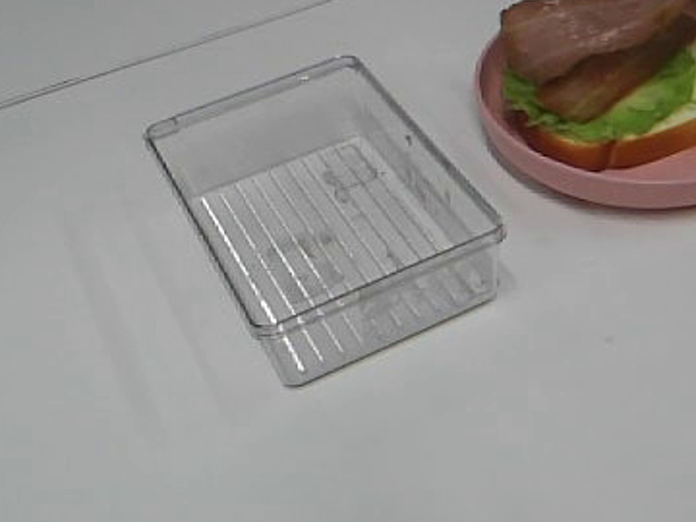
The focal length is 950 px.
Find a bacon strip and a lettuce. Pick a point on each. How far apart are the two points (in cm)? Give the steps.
Bacon strip: at (550, 33), depth ≈ 55.0 cm
Lettuce: at (669, 87), depth ≈ 55.8 cm
Offset across the image ≈ 7.6 cm
Depth offset = 55.8 − 55.0 = 0.8 cm
Total distance = √(offset across the image² + depth offset²) = √(7.6² + 0.8²) = 7.6 cm
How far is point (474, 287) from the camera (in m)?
0.487
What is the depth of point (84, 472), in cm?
44.8
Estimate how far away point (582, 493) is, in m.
0.418
